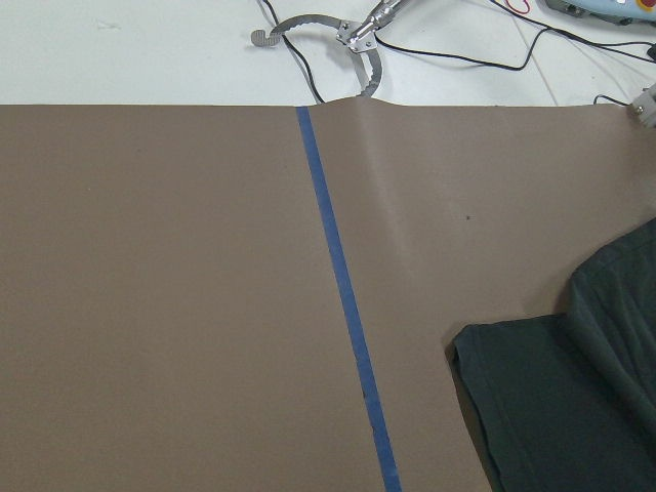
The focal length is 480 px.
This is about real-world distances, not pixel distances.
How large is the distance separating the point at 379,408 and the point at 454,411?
0.175ft

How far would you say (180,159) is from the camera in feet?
1.141

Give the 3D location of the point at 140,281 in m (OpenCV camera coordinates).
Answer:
(-0.119, 0.021, 0.304)

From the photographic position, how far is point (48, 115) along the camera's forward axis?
33.6cm

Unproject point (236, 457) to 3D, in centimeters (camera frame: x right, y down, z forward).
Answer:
(-5.3, 12.1, 27.5)

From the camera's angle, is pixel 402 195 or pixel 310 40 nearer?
pixel 402 195

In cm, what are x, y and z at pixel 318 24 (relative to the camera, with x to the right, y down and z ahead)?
(-1.3, -28.2, 59.9)

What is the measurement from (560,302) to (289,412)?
9.26 inches

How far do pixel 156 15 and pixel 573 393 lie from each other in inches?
22.00

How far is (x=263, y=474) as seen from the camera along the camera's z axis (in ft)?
0.903

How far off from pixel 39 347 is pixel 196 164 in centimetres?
15.7

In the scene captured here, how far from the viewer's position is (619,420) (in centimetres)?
34.7

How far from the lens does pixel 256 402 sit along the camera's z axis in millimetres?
291

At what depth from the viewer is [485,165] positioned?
422 millimetres

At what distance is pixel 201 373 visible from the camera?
0.949ft

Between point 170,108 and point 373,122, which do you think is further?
point 373,122

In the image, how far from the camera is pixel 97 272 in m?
0.299

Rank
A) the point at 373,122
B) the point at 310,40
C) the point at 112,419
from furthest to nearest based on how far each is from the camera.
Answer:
1. the point at 310,40
2. the point at 373,122
3. the point at 112,419

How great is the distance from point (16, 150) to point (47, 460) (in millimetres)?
201

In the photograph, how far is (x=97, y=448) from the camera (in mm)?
260

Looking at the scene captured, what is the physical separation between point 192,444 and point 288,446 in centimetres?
5.6

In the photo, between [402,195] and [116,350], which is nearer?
[116,350]

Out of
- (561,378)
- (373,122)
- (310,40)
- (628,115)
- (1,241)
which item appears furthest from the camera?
(310,40)
